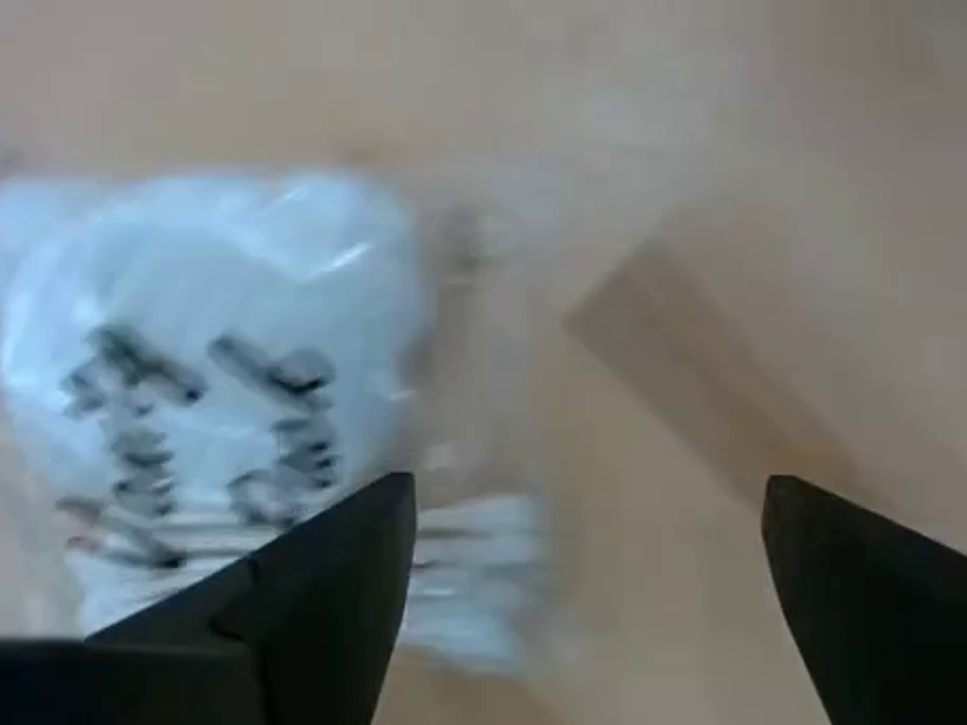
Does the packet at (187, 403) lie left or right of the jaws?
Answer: Easy: left.
